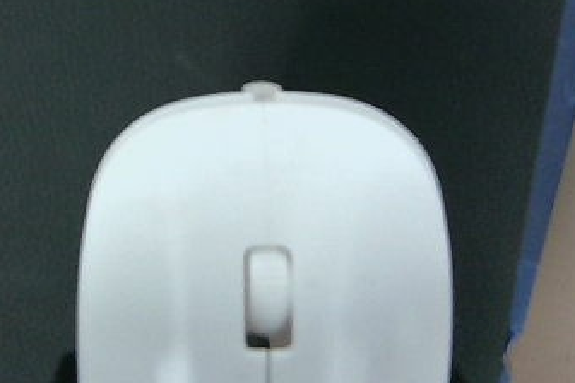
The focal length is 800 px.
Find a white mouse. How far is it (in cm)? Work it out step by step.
Pixel: (266, 271)
Opposite edges: (79, 296), (450, 296)
Apparent span = 450 - 79 = 371 px
Real span ≈ 5.7 cm
Depth = focal length * real span / apparent span = 800 * 5.7 / 371 = 12.3 cm
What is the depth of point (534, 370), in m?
0.20
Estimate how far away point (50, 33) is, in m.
0.17
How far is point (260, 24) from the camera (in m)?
0.17
